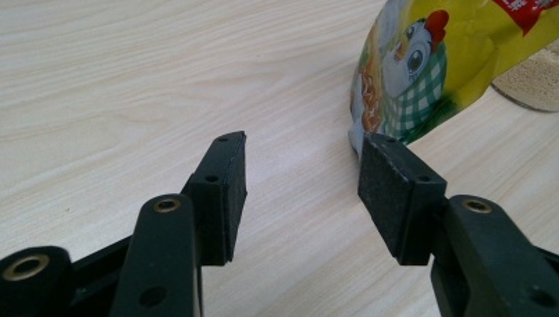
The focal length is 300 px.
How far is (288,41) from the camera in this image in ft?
0.864

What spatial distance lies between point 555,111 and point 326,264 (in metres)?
0.251

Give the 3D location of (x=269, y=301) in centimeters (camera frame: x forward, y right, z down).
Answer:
(14.3, -0.5, 6.8)

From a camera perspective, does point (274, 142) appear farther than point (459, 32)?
Yes

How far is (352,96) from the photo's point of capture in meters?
0.221

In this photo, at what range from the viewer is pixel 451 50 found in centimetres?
11.0

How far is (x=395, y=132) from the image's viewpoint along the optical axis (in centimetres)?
14.1

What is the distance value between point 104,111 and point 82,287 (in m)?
0.160

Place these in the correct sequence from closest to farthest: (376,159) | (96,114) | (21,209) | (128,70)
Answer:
(376,159) < (21,209) < (96,114) < (128,70)

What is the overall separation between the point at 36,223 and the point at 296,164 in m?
0.140

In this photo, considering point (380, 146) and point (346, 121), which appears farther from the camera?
point (346, 121)

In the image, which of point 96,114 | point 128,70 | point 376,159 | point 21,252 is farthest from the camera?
point 128,70

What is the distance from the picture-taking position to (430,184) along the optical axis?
77mm

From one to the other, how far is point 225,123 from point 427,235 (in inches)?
5.87

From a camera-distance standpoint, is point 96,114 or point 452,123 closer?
point 96,114

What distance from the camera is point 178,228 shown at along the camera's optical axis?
0.066 m

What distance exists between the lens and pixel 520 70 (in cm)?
23.7

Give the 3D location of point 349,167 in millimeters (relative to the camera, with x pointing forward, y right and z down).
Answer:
(193, 45, 6)

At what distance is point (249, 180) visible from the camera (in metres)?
0.179

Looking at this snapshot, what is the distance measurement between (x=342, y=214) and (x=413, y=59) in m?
0.090

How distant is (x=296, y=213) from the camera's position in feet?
0.560

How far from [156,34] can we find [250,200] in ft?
0.555

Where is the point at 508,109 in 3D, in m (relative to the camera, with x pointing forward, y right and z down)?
(0.248, 0.192, -0.041)
